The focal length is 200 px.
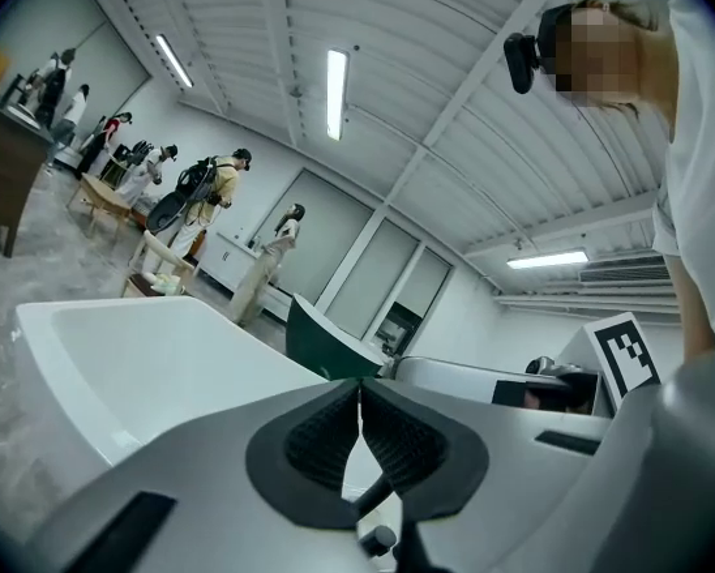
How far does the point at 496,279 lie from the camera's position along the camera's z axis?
3437 millimetres

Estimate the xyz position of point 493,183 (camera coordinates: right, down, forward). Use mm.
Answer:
(1583, -1192, 1854)

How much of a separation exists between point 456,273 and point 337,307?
2341 millimetres

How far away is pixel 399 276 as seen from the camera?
11.603 ft

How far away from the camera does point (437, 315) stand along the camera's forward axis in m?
3.52

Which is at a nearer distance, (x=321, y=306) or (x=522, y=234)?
(x=522, y=234)

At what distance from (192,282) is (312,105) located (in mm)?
2995

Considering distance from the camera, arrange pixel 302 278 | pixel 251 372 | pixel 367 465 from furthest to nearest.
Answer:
pixel 302 278 → pixel 251 372 → pixel 367 465

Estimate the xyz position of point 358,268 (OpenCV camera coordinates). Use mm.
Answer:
(11, -320, 3431)

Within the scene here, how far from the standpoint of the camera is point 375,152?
2.53 meters

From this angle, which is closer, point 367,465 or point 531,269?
point 367,465

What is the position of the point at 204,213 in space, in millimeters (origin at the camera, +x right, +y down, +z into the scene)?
(-1555, -734, 1631)

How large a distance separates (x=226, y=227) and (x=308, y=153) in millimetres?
1936

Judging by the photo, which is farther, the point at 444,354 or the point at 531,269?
the point at 444,354

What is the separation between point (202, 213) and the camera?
5.323 feet

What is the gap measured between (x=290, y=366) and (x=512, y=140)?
8.099ft

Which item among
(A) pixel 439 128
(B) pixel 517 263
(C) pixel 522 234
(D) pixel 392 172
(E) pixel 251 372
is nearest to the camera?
(E) pixel 251 372

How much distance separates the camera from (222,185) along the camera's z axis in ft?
5.22

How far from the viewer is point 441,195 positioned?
2603 millimetres

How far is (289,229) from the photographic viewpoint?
2.18 m

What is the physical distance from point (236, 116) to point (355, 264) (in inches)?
150.90

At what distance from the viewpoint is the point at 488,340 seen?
3692 millimetres

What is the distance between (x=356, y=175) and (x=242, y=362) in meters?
3.33
